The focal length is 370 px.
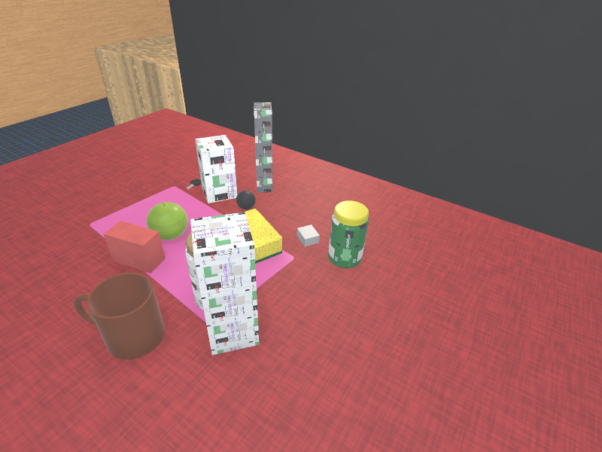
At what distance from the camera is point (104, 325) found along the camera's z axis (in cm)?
47.3

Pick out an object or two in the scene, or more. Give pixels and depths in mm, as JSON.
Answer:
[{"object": "box", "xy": [217, 168], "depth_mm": 788}, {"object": "block", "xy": [308, 235], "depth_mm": 724}]

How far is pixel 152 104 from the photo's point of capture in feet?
6.636

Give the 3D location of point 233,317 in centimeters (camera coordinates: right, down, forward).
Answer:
(-9.0, 12.2, 49.1)

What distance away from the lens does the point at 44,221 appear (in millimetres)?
755

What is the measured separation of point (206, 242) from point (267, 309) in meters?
0.216

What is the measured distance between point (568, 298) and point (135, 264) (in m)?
0.762

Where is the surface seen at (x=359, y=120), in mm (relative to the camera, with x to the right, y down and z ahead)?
(159, -288, 1001)

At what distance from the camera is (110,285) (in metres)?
0.523

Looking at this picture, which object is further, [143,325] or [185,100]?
[185,100]

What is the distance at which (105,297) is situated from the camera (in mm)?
523

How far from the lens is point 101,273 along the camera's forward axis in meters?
0.648

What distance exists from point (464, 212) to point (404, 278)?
0.945 feet

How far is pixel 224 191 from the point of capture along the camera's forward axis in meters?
0.829

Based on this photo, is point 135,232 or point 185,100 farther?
point 185,100

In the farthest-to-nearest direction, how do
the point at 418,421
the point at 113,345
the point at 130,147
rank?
the point at 130,147 → the point at 113,345 → the point at 418,421

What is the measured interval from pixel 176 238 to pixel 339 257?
0.325 metres

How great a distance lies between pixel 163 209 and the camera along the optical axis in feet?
2.252
